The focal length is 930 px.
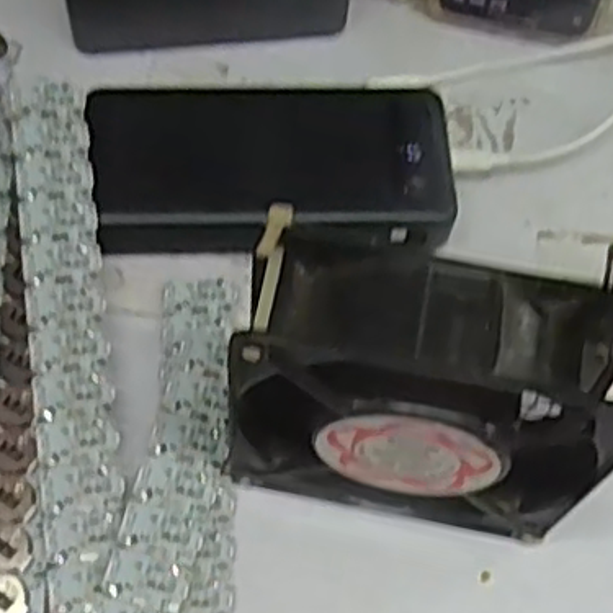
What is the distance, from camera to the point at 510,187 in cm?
43.4

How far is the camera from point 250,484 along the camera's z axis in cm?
34.7

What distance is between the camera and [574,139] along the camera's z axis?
451mm

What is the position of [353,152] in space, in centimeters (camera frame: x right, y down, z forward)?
(2.0, -6.4, 40.7)

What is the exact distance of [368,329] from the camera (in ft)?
0.86

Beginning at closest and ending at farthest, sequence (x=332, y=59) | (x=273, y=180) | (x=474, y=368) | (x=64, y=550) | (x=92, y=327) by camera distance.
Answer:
(x=474, y=368) < (x=64, y=550) < (x=92, y=327) < (x=273, y=180) < (x=332, y=59)

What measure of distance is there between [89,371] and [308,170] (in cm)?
12.7

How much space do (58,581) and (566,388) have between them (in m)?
0.19

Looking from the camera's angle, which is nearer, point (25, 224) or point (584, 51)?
point (25, 224)

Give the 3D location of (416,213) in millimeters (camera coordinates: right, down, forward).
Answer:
(45, -38, 395)

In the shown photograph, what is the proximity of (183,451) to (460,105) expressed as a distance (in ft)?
0.72

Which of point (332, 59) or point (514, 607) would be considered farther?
point (332, 59)

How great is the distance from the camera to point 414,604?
33.3 cm

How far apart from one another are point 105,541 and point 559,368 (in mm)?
171

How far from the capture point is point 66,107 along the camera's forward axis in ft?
1.30

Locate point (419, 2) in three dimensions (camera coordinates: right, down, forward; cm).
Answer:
(5.6, -15.0, 49.2)

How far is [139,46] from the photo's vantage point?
0.46 meters

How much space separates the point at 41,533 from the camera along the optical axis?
0.32 meters

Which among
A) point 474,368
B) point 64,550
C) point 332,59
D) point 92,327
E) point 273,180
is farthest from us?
point 332,59

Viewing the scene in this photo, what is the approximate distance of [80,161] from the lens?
0.39 m

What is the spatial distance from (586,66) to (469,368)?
271mm

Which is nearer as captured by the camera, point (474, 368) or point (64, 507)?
point (474, 368)

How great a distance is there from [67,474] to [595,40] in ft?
1.08
